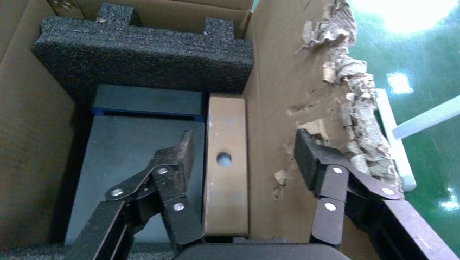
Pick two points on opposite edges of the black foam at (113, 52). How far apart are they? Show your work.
Physical size ≈ 26.6 cm
Opposite edges: (39, 58), (250, 42)
Size in the image = sqrt((250 - 39)^2 + (58 - 42)^2) = 212 px
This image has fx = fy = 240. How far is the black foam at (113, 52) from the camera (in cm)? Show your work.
Distance from the camera = focal length * physical size / size in the image = 240 * 26.6 / 212 = 30.1 cm
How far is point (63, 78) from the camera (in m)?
0.322
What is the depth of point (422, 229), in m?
0.076
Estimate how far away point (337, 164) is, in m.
0.112
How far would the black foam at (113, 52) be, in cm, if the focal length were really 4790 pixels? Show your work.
Distance from the camera = focal length * physical size / size in the image = 4790 * 26.6 / 212 = 601.0 cm
